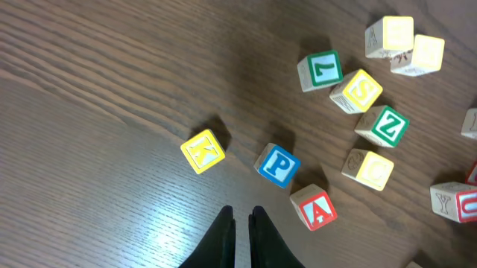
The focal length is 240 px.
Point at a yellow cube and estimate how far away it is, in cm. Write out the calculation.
Pixel: (203, 151)
Endpoints: (188, 161), (217, 142)
Apparent span = √((217 - 188)² + (161 - 142)²) = 35 px
True span ≈ 3.1 cm
Depth = focal length × true span / apparent span = 240 × 3.1 / 35 = 21.3 cm
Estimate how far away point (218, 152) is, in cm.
21.7
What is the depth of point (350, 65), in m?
0.255
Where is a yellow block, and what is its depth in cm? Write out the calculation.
Pixel: (376, 167)
Endpoints: (368, 185), (381, 156)
Apparent span = √((381 - 368)² + (185 - 156)²) = 32 px
True span ≈ 3.0 cm
Depth = focal length × true span / apparent span = 240 × 3.0 / 32 = 22.5 cm
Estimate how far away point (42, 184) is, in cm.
23.5
